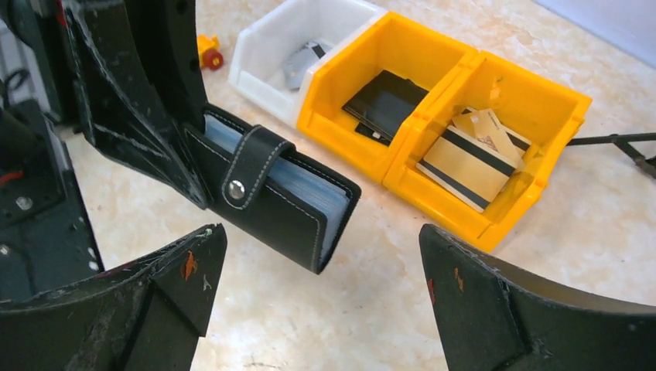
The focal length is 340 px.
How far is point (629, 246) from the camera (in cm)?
32.6
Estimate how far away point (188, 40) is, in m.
0.189
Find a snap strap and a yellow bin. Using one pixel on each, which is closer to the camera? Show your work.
Snap strap: at (263, 144), depth ~ 16.4 cm
Yellow bin: at (541, 108), depth ~ 35.1 cm
Compare the depths: 16.4 < 35.1
Closer to the camera: snap strap
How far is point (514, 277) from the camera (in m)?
0.089
